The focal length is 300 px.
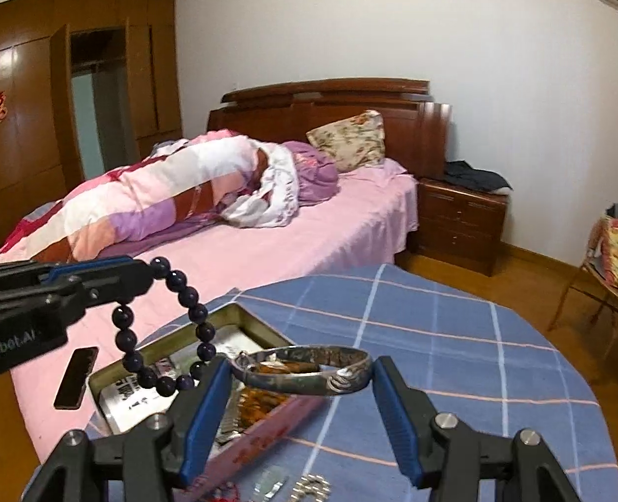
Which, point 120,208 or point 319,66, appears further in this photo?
point 319,66

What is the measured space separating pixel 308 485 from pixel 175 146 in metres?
1.53

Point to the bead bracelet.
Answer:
(192, 307)

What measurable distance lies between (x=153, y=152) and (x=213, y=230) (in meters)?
0.87

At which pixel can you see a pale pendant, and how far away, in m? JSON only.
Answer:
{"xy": [273, 484], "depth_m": 0.192}

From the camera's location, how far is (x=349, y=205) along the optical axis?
1.26m

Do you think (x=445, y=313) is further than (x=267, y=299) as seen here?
No

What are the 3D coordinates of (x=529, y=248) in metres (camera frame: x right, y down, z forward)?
(1.498, -0.062, 1.667)

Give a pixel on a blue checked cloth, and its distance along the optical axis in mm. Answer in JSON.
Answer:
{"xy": [480, 353], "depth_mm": 306}

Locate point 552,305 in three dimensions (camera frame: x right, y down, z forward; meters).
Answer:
(1.376, 0.252, 1.277)

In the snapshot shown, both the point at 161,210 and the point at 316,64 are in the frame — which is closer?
the point at 161,210

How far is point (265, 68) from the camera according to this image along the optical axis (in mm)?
2183

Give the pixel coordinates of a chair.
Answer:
(589, 278)

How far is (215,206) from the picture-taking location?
1.06m

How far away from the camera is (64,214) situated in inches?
29.28

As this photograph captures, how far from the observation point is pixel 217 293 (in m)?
0.69

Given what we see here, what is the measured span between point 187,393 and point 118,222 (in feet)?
3.04

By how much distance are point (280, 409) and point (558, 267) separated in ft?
7.22

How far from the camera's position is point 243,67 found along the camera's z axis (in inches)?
89.66

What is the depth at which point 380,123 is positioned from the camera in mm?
1694

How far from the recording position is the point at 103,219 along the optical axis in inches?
30.89

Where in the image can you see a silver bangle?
(308,375)

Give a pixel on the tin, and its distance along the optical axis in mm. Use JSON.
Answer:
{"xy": [248, 325], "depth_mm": 345}
